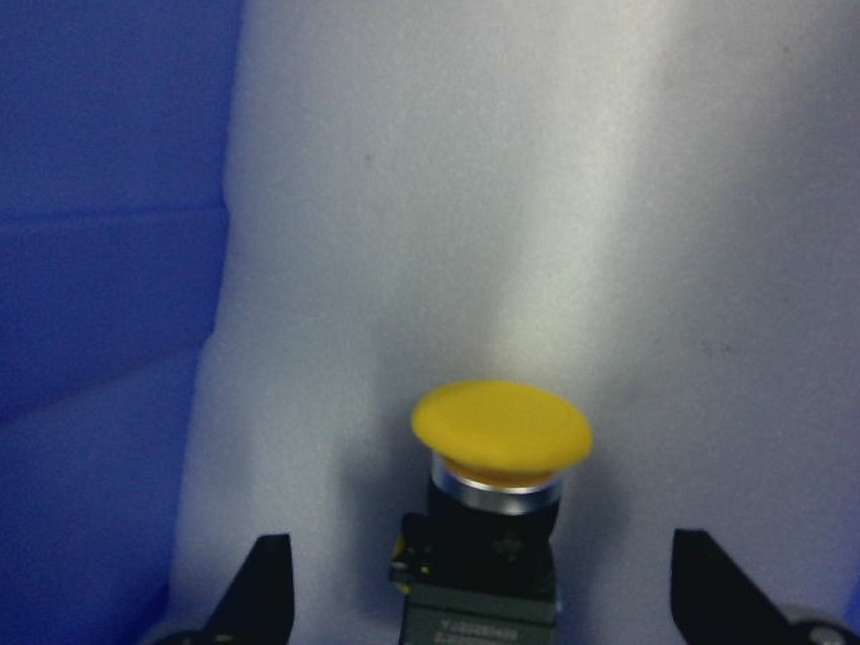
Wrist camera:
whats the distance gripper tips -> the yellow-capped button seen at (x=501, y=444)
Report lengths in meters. 0.046 m.
